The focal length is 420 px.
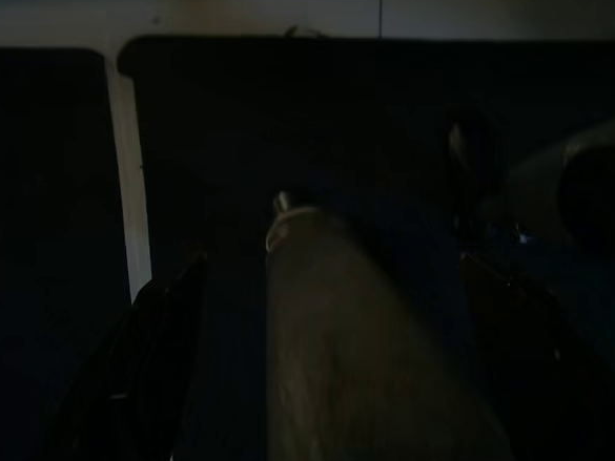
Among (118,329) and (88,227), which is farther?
(88,227)

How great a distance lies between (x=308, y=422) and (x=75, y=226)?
0.538 metres

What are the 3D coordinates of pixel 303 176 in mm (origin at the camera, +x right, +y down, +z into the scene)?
(-6, -72, 567)

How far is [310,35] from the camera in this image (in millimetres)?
549

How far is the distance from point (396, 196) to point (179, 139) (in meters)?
0.301

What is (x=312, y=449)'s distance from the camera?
98 mm

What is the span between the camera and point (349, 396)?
4.12 inches

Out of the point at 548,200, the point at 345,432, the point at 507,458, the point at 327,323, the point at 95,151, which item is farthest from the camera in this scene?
the point at 95,151

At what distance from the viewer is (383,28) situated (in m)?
0.553

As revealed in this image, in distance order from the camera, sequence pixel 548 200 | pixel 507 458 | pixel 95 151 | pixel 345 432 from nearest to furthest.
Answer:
pixel 507 458 < pixel 345 432 < pixel 548 200 < pixel 95 151

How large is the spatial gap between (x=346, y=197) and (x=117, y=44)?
35.5 cm

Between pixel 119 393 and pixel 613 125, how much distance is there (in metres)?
0.344

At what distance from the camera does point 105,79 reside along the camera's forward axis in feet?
1.748

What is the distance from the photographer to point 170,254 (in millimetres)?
566

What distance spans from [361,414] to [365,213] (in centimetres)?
48.1

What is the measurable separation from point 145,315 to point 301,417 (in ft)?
0.169

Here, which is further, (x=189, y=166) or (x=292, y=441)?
(x=189, y=166)

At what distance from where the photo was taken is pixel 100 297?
556 mm

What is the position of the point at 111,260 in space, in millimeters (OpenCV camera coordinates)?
(-258, 40, 554)

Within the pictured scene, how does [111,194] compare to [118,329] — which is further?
[111,194]

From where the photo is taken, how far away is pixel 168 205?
56.1 centimetres

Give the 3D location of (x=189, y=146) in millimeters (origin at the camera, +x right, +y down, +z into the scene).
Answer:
(-156, -112, 558)

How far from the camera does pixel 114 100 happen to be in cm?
53.7
